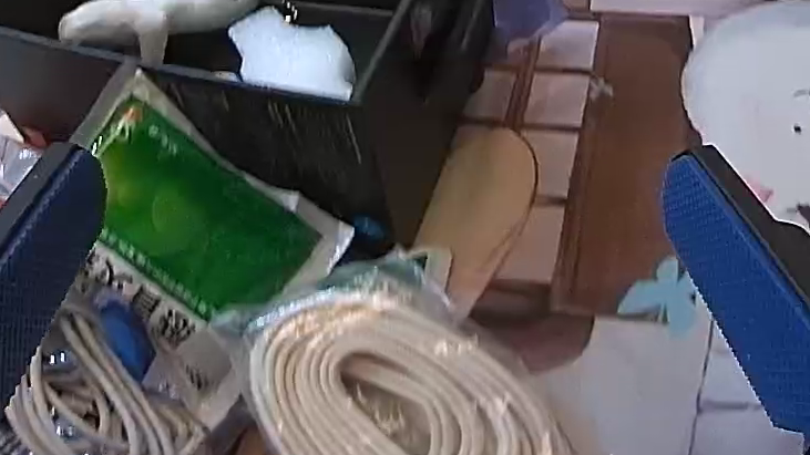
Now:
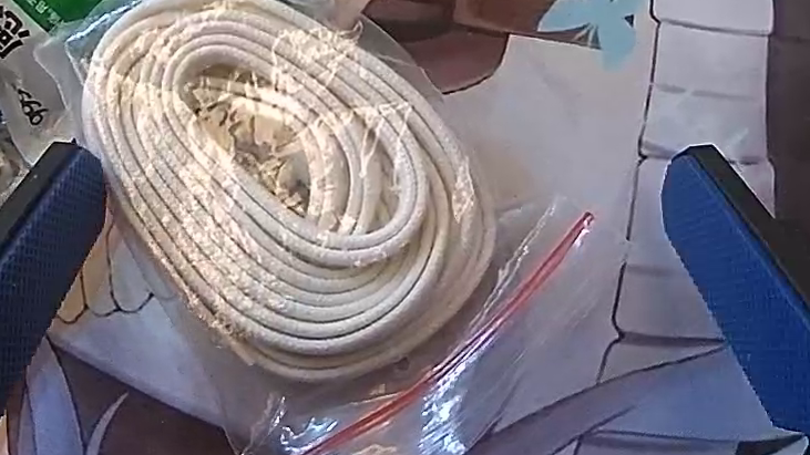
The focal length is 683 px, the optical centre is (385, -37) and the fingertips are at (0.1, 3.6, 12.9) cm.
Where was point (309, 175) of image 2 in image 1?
[429, 436]
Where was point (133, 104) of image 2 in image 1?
[295, 382]
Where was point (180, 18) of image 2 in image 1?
[329, 321]
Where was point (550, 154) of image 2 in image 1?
[624, 418]
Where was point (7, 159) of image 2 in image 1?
[182, 423]
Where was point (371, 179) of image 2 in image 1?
[476, 440]
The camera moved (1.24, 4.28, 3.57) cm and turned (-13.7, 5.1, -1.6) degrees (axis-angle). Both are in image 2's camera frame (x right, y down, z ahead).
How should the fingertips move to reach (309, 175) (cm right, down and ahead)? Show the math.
Same point in image 1: (429, 436)
Lens distortion: too large to triangulate
Estimated depth ≈ 11.1 cm
Right of the camera ≈ -1.3 cm
Down from the camera ≈ 3.6 cm
From the fingertips = (right, down, depth) - fingertips = (-1.3, 3.6, 11.1) - (0.1, 3.6, 12.9) = (-1.4, 0.0, -1.8) cm
Between the fingers? yes
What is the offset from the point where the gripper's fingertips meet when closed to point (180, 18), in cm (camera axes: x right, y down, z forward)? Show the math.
Same point in image 1: (329, 321)
Lens distortion: too large to triangulate
Estimated depth ≈ 12.4 cm
Right of the camera ≈ -3.9 cm
Down from the camera ≈ 1.0 cm
From the fingertips = (right, down, depth) - fingertips = (-3.9, 1.0, 12.4) - (0.1, 3.6, 12.9) = (-4.0, -2.6, -0.5) cm
Between the fingers? no
